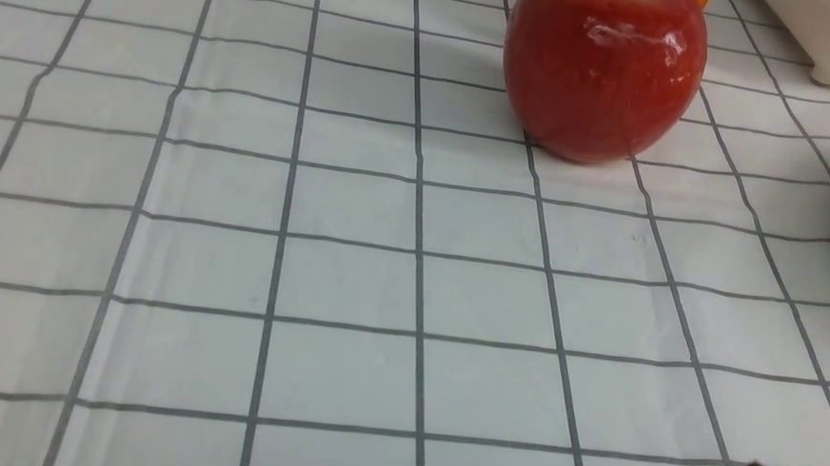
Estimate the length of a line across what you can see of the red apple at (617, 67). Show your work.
True size ≈ 7.2 cm
Edge pixels: (503, 67), (704, 67)
Size in the image = 704 - 503 = 201 px
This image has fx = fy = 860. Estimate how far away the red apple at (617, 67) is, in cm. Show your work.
Depth = focal length × true size / size in the image = 860 × 7.2 / 201 = 30.8 cm
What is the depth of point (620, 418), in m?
0.254
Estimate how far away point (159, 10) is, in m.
0.350
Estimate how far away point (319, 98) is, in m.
0.332
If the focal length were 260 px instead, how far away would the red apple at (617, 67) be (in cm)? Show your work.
Depth = focal length × true size / size in the image = 260 × 7.2 / 201 = 9.3 cm
